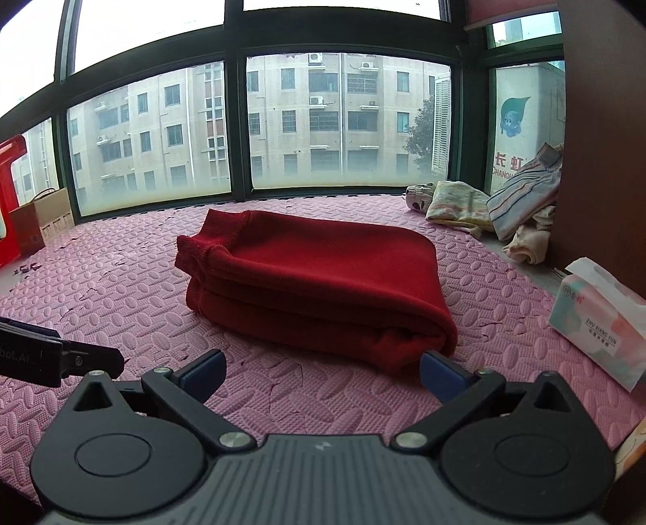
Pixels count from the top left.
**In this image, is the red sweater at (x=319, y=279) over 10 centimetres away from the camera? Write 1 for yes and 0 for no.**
1

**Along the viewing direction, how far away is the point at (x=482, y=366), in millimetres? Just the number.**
205

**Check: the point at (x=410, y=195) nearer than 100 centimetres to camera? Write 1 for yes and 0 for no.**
1

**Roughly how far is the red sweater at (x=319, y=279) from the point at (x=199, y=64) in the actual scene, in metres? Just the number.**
0.745

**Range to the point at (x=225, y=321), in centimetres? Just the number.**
25.5

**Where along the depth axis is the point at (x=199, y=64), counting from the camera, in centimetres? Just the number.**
58.9

